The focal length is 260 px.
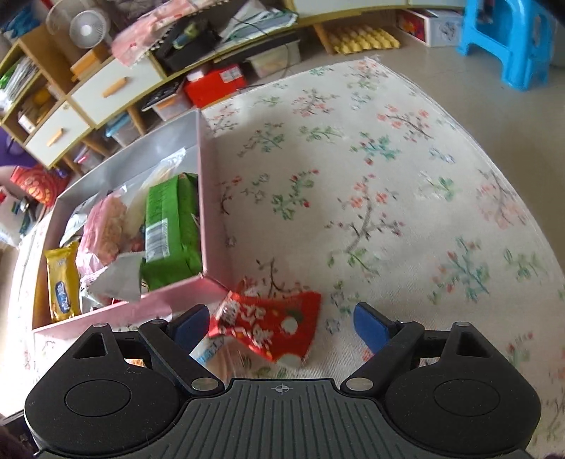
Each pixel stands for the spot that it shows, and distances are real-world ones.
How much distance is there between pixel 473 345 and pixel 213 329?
143 mm

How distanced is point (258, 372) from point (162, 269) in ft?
0.31

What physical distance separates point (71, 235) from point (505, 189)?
1.422 feet

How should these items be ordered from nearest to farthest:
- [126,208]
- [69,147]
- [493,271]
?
1. [493,271]
2. [126,208]
3. [69,147]

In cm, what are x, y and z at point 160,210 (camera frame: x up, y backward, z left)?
(2.6, -18.7, 9.5)

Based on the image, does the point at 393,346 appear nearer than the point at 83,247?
Yes

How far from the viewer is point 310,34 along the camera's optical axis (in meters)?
0.83

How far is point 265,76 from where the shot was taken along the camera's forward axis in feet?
2.96

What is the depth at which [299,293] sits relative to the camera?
0.16m

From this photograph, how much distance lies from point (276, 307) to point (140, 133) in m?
1.17

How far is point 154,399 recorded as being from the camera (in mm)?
47

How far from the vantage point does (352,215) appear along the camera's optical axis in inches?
7.55

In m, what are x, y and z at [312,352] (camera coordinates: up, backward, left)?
(-0.069, -0.157, -0.019)

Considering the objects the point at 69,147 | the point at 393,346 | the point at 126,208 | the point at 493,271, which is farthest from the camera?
the point at 69,147

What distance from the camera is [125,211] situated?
231mm

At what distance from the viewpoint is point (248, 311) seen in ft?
0.49

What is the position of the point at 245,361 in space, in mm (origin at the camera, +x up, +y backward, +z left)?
(-77, -159, 25)

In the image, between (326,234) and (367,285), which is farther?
(326,234)

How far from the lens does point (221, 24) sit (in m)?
0.71

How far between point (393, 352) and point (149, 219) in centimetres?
18.8

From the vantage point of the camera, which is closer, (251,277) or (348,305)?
(348,305)

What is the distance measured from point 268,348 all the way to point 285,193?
0.414ft

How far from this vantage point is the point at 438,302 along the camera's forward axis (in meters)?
0.15
